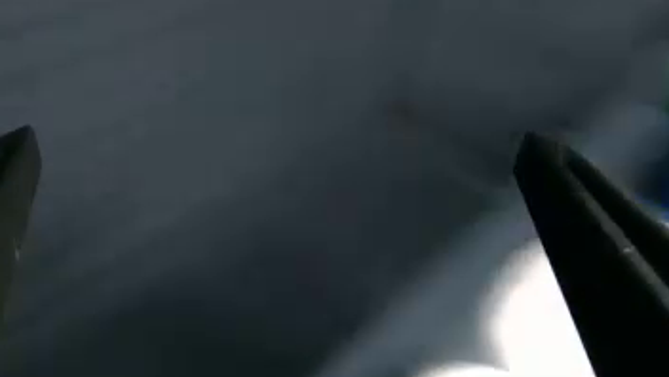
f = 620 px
How far is pixel 660,193 from me, looking through this camera, in millimeters? 569 mm
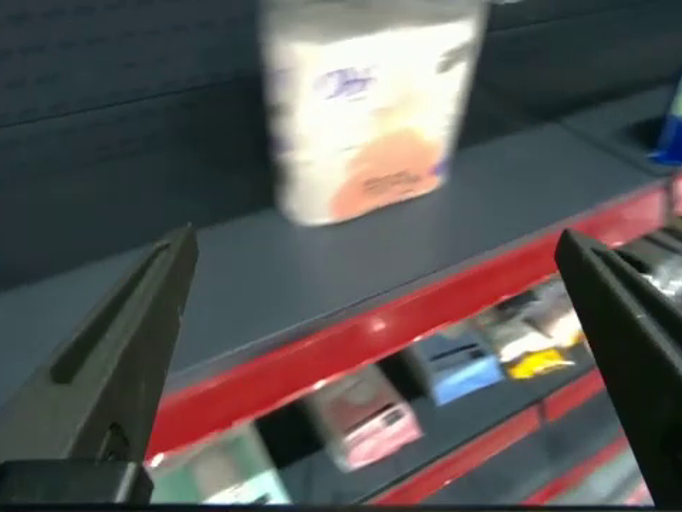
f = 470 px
How far is the shelved tissue pack @ 367,114 from me, looking through this camera, in millimeters? 337 mm
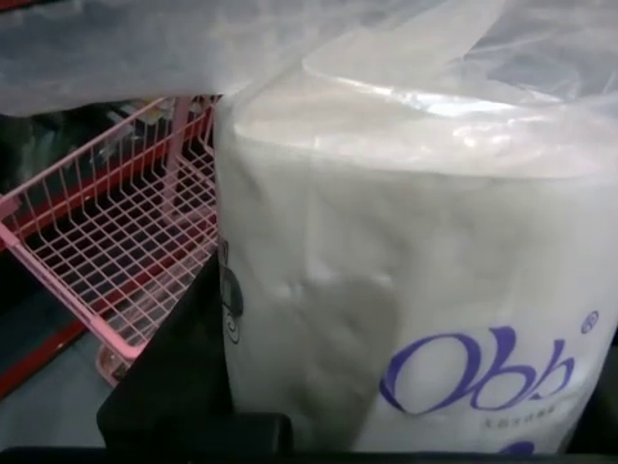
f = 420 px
How far is pixel 32,156 from me, looking through this camera, in millimeters? 841 mm
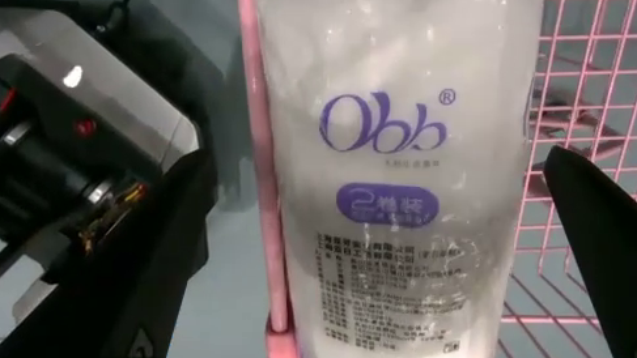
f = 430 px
How far is pixel 102,89 from me, looking through this camera, in millimeters? 606 mm
